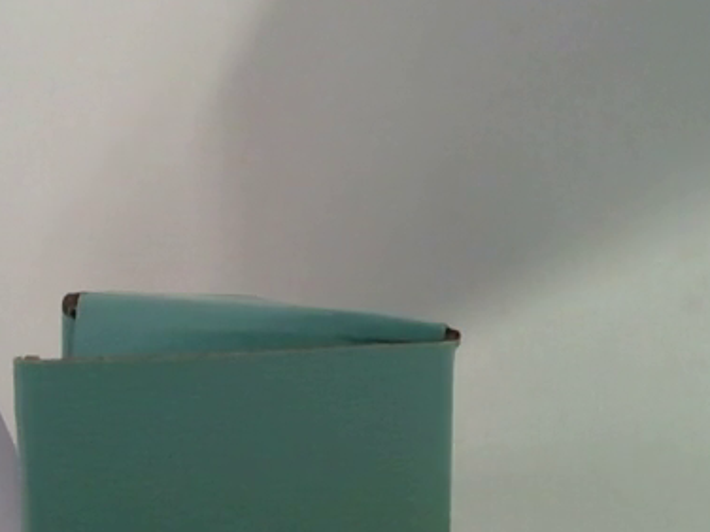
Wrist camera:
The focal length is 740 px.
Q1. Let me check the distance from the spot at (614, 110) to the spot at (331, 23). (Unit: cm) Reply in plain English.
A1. The straight-line distance between the spot at (614, 110) and the spot at (331, 23) is 8.8 centimetres.

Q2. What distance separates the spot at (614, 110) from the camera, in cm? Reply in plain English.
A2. The image puts the spot at (614, 110) at a depth of 17.3 centimetres.

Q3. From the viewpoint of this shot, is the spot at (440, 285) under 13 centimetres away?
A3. No

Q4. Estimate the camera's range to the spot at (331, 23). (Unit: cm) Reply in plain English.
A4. The distance from the camera to the spot at (331, 23) is 22.1 centimetres.

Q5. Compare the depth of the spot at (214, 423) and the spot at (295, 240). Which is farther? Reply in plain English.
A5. In terms of distance to the camera, between the spot at (214, 423) and the spot at (295, 240) the larger belongs to the spot at (295, 240).

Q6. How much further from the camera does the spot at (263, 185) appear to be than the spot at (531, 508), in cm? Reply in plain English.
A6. The additional distance from the camera to the spot at (263, 185), beyond the spot at (531, 508), is 4.2 centimetres.

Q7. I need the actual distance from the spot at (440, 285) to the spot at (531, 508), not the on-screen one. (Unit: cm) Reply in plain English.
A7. The Euclidean distance from the spot at (440, 285) to the spot at (531, 508) measures 7.3 centimetres.

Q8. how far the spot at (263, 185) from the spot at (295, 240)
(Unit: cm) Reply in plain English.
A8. The distance of the spot at (263, 185) from the spot at (295, 240) is about 2.4 centimetres.

